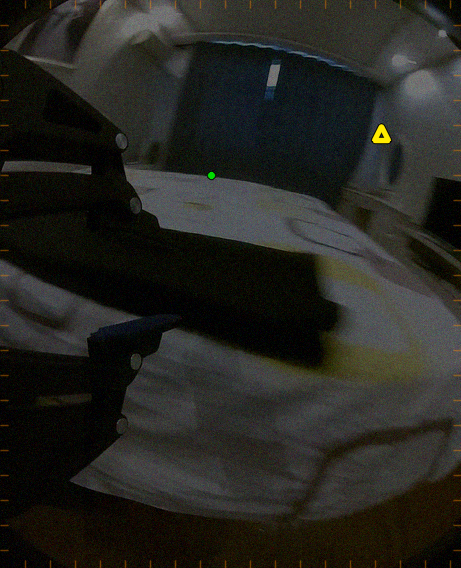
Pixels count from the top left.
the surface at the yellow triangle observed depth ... 80.0 inches.
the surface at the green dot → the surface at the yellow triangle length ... 106.6 inches.
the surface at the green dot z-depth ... 115.5 inches.
